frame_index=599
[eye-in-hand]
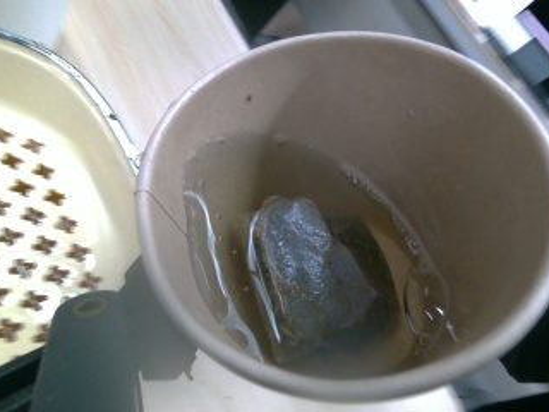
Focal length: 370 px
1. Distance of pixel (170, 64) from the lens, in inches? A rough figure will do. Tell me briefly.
Looking through the camera, pixel (170, 64) is about 15 inches away.
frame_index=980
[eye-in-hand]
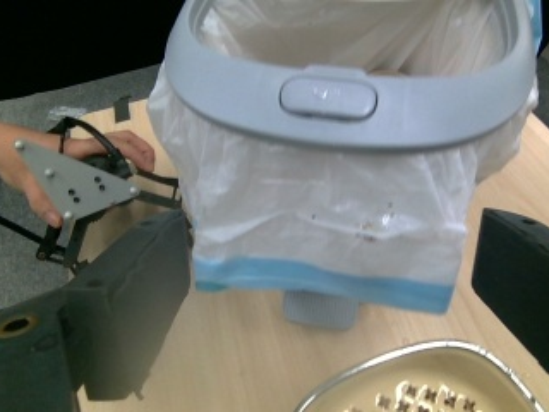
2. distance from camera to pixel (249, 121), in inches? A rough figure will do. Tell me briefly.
The image puts pixel (249, 121) at a depth of 6 inches.
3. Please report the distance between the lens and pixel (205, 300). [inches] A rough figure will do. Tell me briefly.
In camera coordinates, pixel (205, 300) has a depth of 15 inches.
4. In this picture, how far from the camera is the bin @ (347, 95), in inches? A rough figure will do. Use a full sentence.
The z-distance from the camera to the bin @ (347, 95) is 6 inches.
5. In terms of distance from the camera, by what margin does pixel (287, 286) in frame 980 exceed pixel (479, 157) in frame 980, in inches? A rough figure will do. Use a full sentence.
Along the viewing axis, pixel (287, 286) in frame 980 lies beyond pixel (479, 157) in frame 980 by 2 inches.
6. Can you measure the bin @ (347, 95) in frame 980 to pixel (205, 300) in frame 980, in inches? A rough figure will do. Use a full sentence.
The segment joining the bin @ (347, 95) in frame 980 and pixel (205, 300) in frame 980 has a length of 11 inches.
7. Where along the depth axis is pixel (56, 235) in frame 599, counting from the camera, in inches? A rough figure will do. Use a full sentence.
In camera coordinates, pixel (56, 235) in frame 599 has a depth of 6 inches.
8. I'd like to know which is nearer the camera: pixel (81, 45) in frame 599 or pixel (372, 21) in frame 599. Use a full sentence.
Of the two, pixel (81, 45) in frame 599 and pixel (372, 21) in frame 599, the one nearest the camera is pixel (81, 45) in frame 599.
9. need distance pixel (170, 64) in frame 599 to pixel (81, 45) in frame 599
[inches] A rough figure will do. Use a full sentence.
The estimated distance from pixel (81, 45) in frame 599 to pixel (170, 64) in frame 599 is 3 inches.
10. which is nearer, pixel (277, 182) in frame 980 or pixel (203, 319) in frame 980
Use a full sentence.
Weighing pixel (277, 182) in frame 980 against pixel (203, 319) in frame 980 for camera distance, the nearer is pixel (277, 182) in frame 980.
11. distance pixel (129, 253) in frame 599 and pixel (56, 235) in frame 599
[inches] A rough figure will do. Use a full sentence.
A string stretched from pixel (129, 253) in frame 599 to pixel (56, 235) in frame 599 would measure 1 inch.
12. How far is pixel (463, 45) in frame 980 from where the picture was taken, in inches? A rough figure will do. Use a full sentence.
The image puts pixel (463, 45) in frame 980 at a depth of 10 inches.
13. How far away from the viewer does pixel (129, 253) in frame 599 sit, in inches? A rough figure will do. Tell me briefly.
Pixel (129, 253) in frame 599 sits 6 inches from the camera.
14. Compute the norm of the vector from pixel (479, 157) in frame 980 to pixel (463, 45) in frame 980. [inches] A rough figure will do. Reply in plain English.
Straight-line distance, pixel (479, 157) in frame 980 to pixel (463, 45) in frame 980: 6 inches.
